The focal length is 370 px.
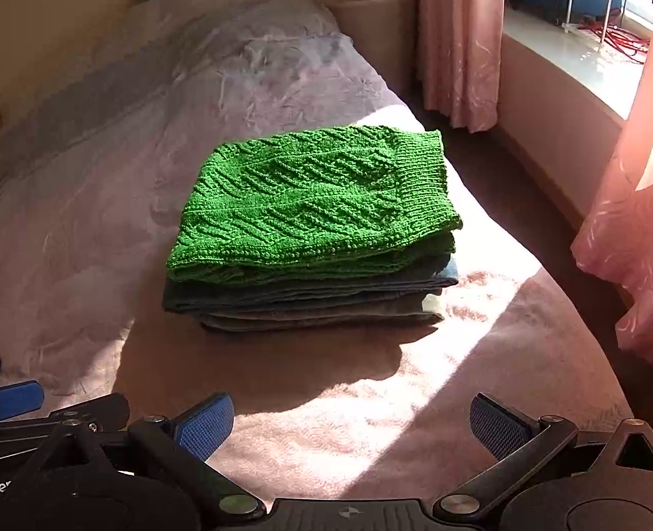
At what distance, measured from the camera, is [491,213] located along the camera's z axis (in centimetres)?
118.3

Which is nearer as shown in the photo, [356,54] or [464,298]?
[464,298]

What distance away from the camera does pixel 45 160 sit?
36.99 inches

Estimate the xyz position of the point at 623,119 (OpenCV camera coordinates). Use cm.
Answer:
(72.8, -39.3, 67.2)

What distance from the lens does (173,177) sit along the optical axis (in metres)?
0.679

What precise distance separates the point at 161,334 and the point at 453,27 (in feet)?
4.139

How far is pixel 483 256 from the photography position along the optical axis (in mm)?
431

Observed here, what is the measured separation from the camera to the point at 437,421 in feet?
1.046

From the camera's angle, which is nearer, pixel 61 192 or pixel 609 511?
pixel 609 511

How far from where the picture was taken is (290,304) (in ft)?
1.274

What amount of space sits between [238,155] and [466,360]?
364mm

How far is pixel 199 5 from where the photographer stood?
1.054 m

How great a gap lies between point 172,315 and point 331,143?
0.313 meters

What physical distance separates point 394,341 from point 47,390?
54.6 centimetres

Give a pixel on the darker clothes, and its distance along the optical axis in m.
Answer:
(319, 299), 0.385 m

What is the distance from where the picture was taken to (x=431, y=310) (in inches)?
14.89

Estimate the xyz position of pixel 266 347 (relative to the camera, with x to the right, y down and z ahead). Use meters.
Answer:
(-0.069, 0.093, 0.421)

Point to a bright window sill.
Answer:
(576, 66)

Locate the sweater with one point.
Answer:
(314,208)

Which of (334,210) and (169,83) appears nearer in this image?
(334,210)
